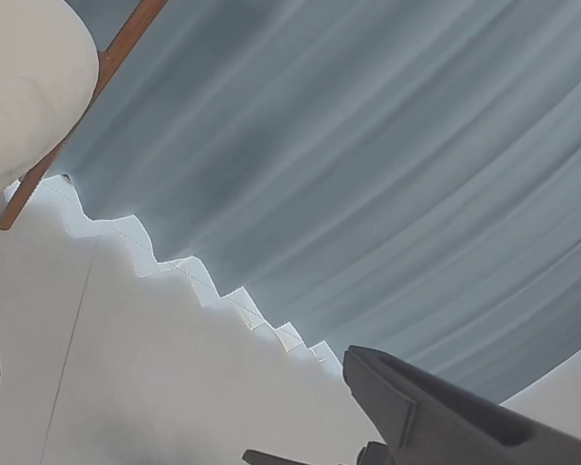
1. In terms of distance to the camera, which is greater: the spot at pixel 18,464 or the spot at pixel 237,368? Answer in a sentence.
The more distant is the spot at pixel 237,368.
2. What's the depth of the spot at pixel 296,395 in this frame? Answer in a sentence.
It's about 107.0cm away.
3. how far away is the spot at pixel 430,311 from the camera in this shot
Answer in a sentence.
The camera is 126.1cm from the spot at pixel 430,311.
